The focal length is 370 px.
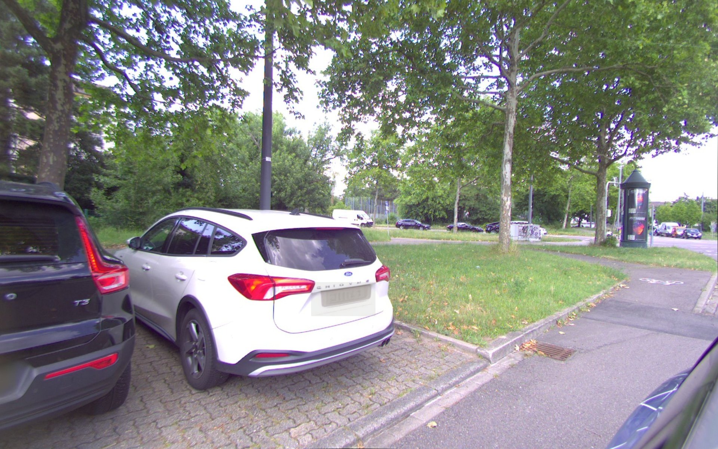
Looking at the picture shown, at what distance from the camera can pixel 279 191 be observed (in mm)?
26510

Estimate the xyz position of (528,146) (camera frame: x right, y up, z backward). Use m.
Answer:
(9.30, 3.77, -19.77)

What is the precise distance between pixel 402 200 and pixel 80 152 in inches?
1949

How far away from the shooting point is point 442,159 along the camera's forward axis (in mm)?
19414

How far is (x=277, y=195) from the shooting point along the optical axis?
80.8 feet

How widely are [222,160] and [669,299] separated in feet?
69.7

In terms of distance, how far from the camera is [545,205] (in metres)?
64.0

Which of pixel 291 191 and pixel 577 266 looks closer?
pixel 577 266

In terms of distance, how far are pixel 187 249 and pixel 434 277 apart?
575cm

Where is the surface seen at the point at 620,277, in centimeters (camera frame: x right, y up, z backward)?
(672, -139, -935)

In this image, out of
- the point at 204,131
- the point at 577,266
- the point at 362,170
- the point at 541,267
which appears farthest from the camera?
the point at 362,170

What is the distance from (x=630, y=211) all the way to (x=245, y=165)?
88.6 ft

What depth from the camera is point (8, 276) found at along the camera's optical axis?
1.87m

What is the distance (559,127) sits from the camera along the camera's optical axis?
62.7 ft

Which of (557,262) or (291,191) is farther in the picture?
(291,191)

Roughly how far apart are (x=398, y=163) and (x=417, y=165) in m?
4.27

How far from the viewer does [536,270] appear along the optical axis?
370 inches

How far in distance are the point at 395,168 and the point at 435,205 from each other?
70.5 feet

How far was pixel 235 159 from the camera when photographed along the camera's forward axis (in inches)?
1069

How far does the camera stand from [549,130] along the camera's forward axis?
22854mm

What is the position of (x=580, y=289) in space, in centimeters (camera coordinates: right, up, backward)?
(446, -131, -732)

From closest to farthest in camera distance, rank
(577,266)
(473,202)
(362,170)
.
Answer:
(577,266) < (362,170) < (473,202)

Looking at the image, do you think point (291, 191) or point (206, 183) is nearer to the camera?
point (206, 183)
